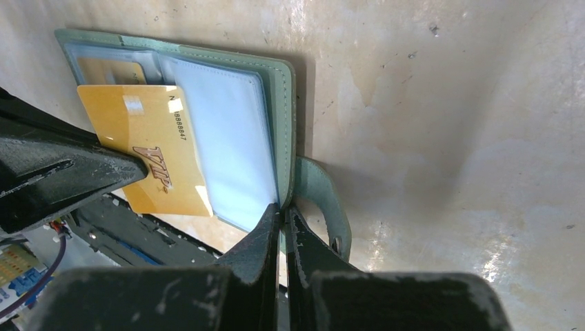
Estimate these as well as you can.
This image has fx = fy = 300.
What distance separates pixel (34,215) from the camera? approx. 16.6 centimetres
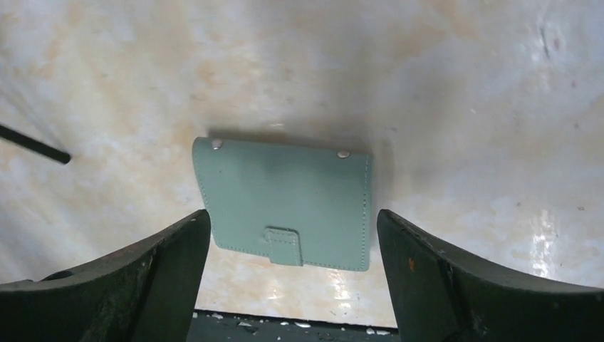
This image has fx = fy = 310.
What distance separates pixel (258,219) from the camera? approx. 18.8 centimetres
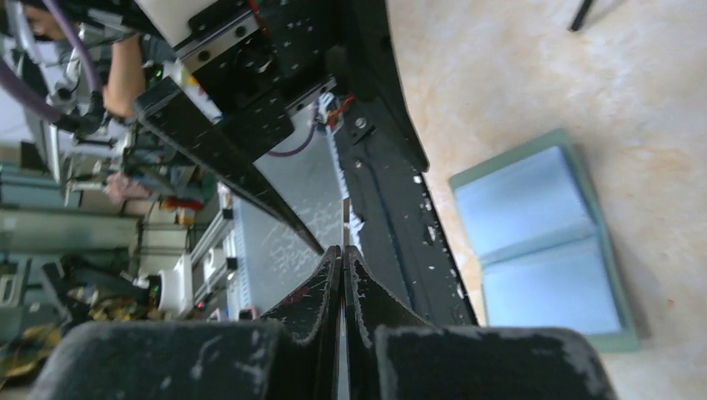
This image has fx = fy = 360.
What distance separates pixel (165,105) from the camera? approx. 14.5 centimetres
